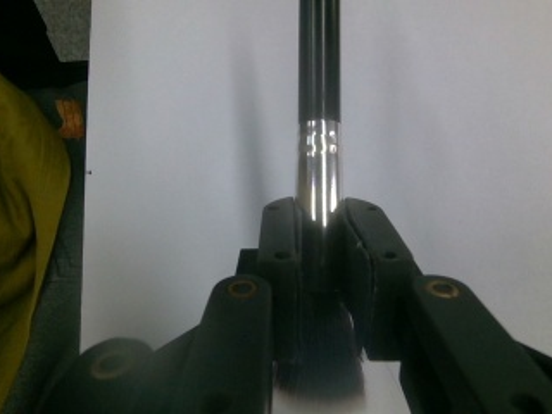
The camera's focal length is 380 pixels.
1. Looking at this photo, what's the depth of the spot at (392,395)? Reply in plain English.
The z-distance from the camera to the spot at (392,395) is 155 mm.
2. Camera-to-brush at (318,88) range? Reply in plain English.
From the viewpoint of this photo, the brush at (318,88) is 86 mm away.
3. So how far away from us is the spot at (532,45) in this picture? Reply in plain English.
In this image, the depth of the spot at (532,45) is roughly 209 mm.
4. Tell me which of the spot at (342,338) and the spot at (213,309) sits nearer to the lens. Reply in plain English.
Of the spot at (342,338) and the spot at (213,309), the shallower in depth is the spot at (213,309).
5. How far away does the spot at (31,223) sit from the point where this was shot? Reply in plain English.
The range from the camera to the spot at (31,223) is 254 mm.
